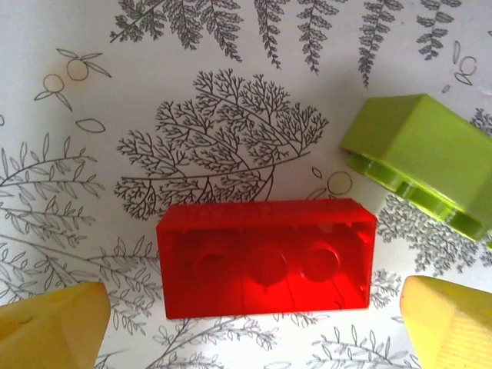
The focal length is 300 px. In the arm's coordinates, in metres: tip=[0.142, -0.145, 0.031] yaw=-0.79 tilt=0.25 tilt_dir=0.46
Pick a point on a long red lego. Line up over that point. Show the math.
Long red lego: at (272, 257)
Where the gripper would land: (254, 294)
Error right in the image ≈ 0.006 m
Error up in the image ≈ 0.013 m
Image right, in the arm's axes = (cos(yaw), sin(yaw)) = (cos(-0.79), sin(-0.79)) = (0.704, -0.710)
Image up, in the arm's axes = (-sin(yaw), cos(yaw)) = (0.710, 0.704)
Move = error right × image right + error up × image up = 0.006 × (0.704, -0.710) + 0.013 × (0.710, 0.704) = (0.013, 0.005) m
New position = tip + move = (0.142, -0.145) + (0.013, 0.005) = (0.155, -0.140) m
Length of the move = √(0.013² + 0.005²) = 0.014 m
Lined up before moving (within 0.02 m)? 0.014 < 0.02, so yes
